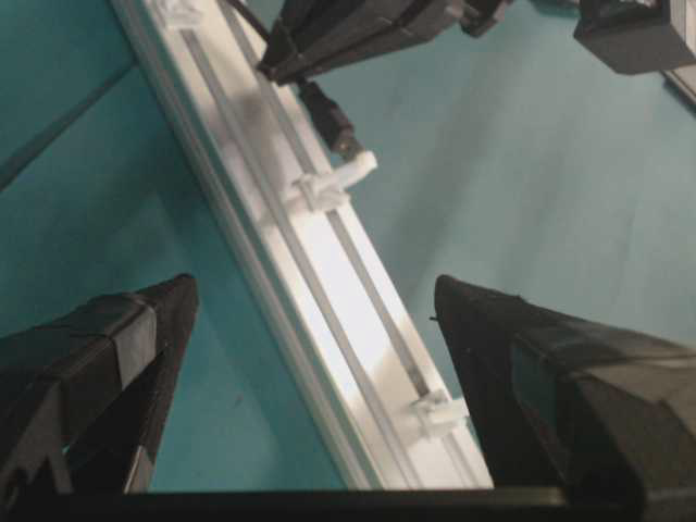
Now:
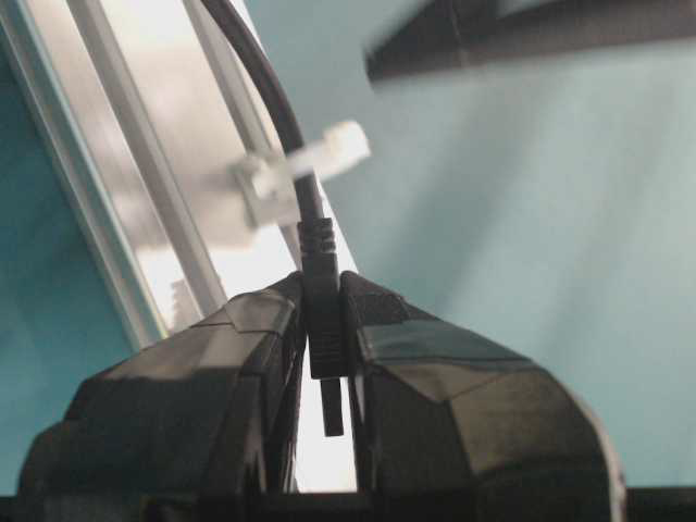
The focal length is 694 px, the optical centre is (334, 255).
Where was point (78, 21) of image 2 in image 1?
[221, 112]
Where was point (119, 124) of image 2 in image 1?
[243, 160]
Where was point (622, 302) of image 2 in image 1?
[539, 289]
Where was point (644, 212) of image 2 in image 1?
[549, 235]
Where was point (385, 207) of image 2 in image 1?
[380, 221]
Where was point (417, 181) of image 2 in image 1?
[397, 207]
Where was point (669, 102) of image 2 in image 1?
[561, 169]
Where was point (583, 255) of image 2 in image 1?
[509, 257]
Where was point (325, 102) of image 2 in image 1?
[340, 162]
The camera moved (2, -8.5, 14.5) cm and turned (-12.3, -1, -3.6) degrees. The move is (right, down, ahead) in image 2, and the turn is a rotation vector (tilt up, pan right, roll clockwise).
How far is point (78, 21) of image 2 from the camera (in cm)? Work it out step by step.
In image 1: (221, 112)
Lens distortion: small
Corrected for the turn = (221, 112) rotated by (12.3, 1, 3.6) degrees = (240, -60)
Parallax in x = 240 - 78 = 162 px
Pixels from centre = 240 - 334 = -94 px
Depth = (focal length * move right - pixels from centre * move ahead) / parallax = (694 * 2 - (-94) * 14.5) / 162 = (1388 - (-1363)) / 162 = 2751 / 162 = 17.0 cm
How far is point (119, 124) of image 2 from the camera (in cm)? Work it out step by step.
In image 1: (243, 160)
Lens distortion: small
Corrected for the turn = (243, 160) rotated by (12.3, 1, 3.6) degrees = (262, -4)
Parallax in x = 262 - 119 = 143 px
Pixels from centre = 262 - 334 = -72 px
Depth = (focal length * move right - pixels from centre * move ahead) / parallax = (694 * 2 - (-72) * 14.5) / 143 = (1388 - (-1044)) / 143 = 2432 / 143 = 17.0 cm
